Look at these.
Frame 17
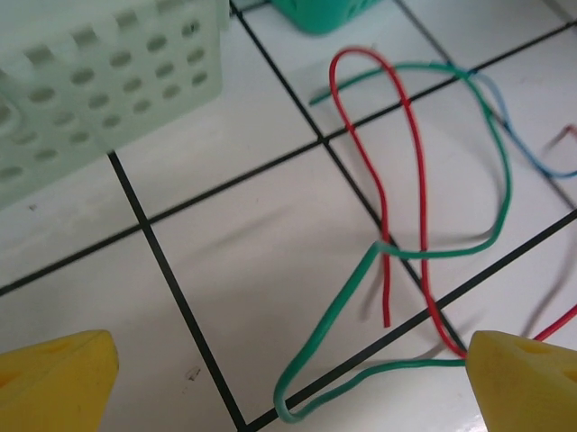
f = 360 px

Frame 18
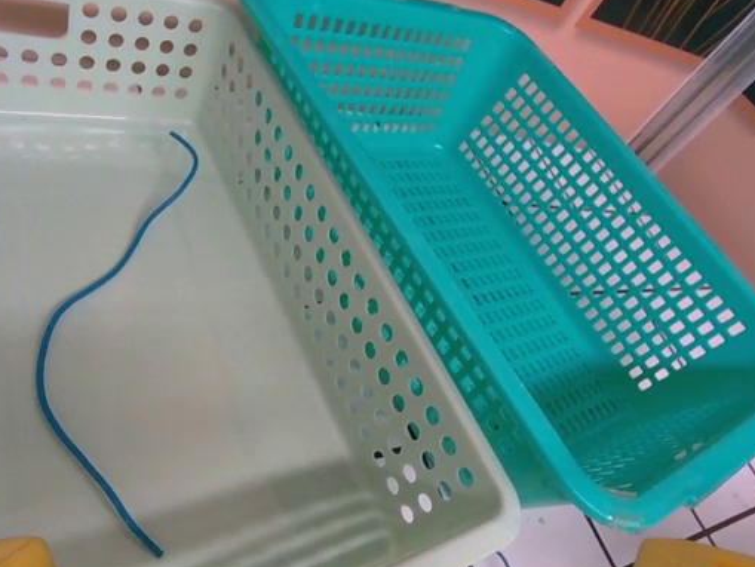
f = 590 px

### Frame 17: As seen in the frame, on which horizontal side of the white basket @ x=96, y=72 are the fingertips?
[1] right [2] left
[1] right

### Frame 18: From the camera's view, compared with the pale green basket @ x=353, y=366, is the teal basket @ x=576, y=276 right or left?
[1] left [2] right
[2] right

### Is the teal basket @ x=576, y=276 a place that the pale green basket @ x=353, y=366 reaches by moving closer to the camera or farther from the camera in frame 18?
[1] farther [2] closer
[1] farther

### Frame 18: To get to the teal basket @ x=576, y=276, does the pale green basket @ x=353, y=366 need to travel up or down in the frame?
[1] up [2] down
[1] up

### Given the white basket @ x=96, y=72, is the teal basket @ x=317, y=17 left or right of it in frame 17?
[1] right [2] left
[1] right

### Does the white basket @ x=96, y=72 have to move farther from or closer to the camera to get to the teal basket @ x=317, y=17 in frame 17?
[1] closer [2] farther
[2] farther

